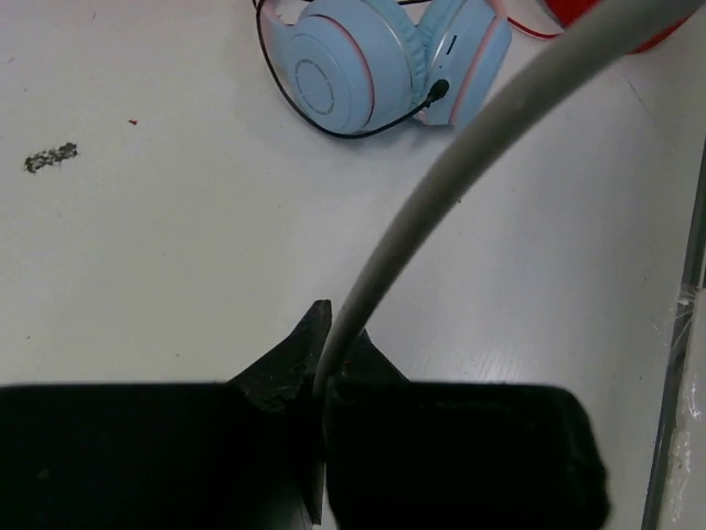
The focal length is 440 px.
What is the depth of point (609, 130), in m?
0.352
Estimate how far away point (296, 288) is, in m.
0.243
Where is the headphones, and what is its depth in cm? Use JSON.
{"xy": [364, 71], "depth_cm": 23.3}
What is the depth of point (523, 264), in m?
0.283
